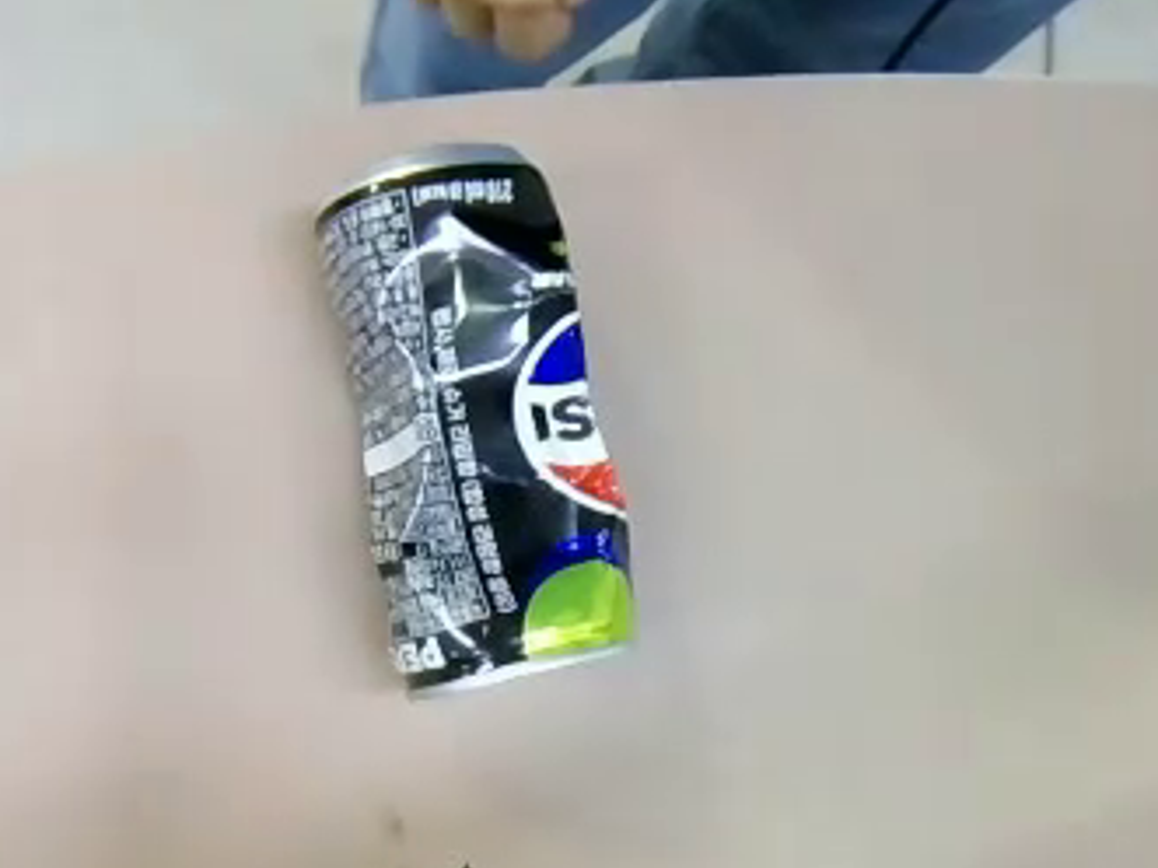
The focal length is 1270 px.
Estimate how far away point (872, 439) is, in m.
0.385
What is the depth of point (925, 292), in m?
0.398
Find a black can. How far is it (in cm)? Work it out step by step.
Position in the image: (491, 484)
Endpoints: (361, 435), (588, 391)
Apparent size = √((588 - 361)² + (435 - 391)²) = 231 px
Actual size ≈ 5.3 cm
Depth = focal length × actual size / apparent size = 1270 × 5.3 / 231 = 29.1 cm
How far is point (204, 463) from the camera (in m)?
0.294
